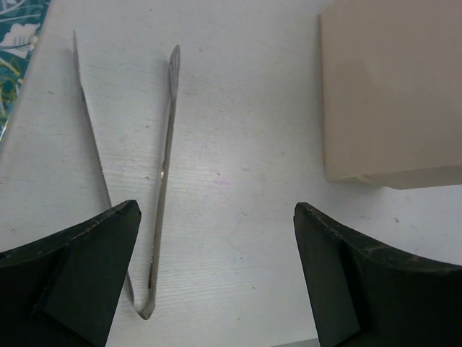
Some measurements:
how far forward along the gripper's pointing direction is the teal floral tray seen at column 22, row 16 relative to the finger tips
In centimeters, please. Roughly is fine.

20 cm more.

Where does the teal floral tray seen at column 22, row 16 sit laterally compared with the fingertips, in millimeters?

189 mm to the left, roughly.

